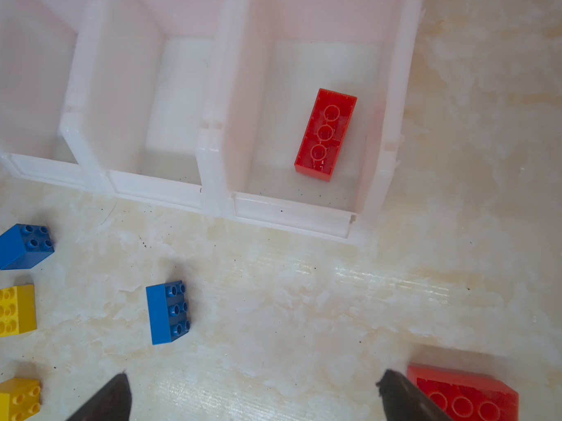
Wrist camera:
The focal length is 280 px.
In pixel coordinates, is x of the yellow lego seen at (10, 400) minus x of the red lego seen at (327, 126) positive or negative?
Negative.

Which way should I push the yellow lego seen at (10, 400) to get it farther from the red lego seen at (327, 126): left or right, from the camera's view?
Left.

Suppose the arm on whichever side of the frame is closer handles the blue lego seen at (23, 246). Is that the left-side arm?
Yes.

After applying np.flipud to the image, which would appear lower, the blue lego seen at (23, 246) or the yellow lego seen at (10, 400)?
The blue lego.

